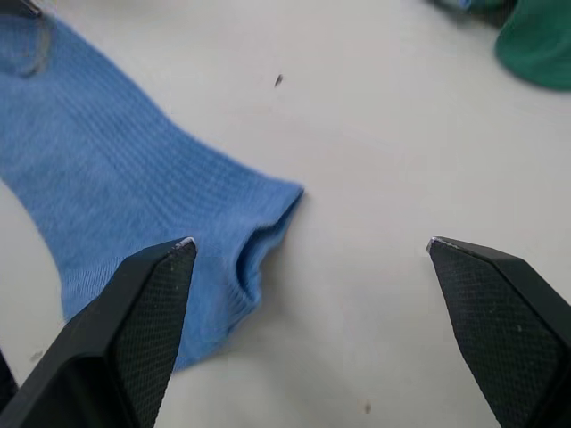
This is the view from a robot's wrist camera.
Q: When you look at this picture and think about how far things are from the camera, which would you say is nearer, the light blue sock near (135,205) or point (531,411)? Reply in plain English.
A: Point (531,411) is nearer.
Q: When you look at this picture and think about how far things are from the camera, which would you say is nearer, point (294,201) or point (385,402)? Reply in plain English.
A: Point (385,402) is nearer.
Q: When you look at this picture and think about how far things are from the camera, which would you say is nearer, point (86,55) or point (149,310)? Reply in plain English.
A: Point (149,310) is nearer.
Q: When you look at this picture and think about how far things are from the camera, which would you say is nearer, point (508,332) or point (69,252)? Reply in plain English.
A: Point (508,332) is nearer.
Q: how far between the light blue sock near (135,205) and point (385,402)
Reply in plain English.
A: 116mm
